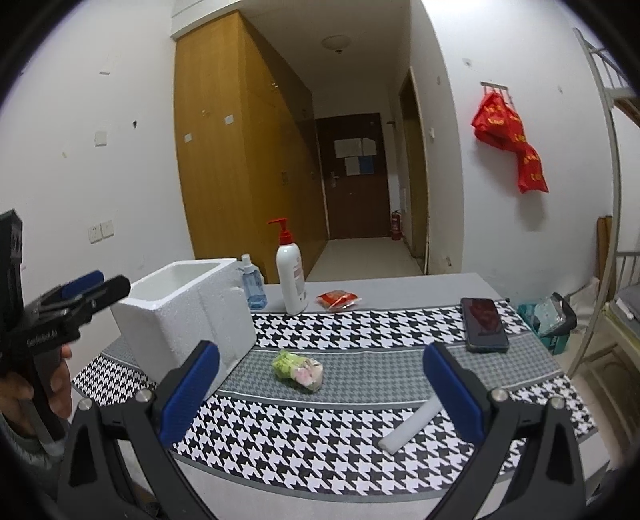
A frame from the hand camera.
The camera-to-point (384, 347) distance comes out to 0.38 m.
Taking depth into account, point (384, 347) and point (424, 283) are 0.26 m apart.
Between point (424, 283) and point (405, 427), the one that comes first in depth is point (405, 427).
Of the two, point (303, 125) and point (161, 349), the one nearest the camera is point (161, 349).
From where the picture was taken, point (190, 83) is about 1.22 m away.
